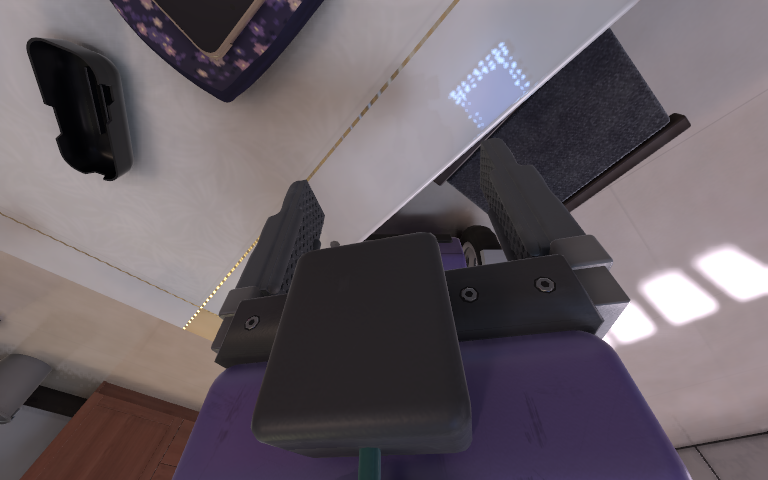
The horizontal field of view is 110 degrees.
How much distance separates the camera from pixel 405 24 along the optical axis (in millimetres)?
217

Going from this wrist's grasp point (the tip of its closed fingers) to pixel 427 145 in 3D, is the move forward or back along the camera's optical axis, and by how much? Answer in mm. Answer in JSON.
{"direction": "forward", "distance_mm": 119}

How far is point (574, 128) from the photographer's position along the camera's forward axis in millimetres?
430

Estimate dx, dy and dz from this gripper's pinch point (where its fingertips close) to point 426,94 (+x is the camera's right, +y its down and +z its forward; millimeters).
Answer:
(33, -99, 91)

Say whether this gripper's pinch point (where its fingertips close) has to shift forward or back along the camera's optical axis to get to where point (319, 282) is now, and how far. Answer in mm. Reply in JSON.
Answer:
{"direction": "back", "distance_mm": 102}

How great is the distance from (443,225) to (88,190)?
790 mm

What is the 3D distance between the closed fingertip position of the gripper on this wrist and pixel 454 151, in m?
0.149

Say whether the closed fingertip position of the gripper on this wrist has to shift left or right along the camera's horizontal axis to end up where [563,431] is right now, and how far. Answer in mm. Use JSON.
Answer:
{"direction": "right", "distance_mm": 24}

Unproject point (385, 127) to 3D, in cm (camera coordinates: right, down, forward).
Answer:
(0.1, -11.0, 26.4)

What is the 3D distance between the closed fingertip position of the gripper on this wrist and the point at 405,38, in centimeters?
14.9

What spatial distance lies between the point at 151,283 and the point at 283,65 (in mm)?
390

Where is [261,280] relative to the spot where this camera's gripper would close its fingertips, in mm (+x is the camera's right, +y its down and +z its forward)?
(-53, 49, -51)

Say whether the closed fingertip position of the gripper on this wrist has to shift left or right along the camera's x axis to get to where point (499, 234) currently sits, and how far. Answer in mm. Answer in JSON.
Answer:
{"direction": "right", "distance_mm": 46}

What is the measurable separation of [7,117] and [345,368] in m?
0.463

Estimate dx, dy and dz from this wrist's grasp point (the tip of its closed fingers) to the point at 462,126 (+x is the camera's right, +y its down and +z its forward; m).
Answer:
(0.070, -0.077, 0.106)

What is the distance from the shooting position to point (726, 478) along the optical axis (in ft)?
5.761

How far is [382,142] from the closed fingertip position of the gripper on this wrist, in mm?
136

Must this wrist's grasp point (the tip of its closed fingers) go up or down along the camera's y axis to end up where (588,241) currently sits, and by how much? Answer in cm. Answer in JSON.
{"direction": "down", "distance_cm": 3.4}

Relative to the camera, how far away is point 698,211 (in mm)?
824

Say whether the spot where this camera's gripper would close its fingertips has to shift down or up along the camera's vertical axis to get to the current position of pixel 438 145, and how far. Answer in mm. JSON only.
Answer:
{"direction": "up", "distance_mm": 62}
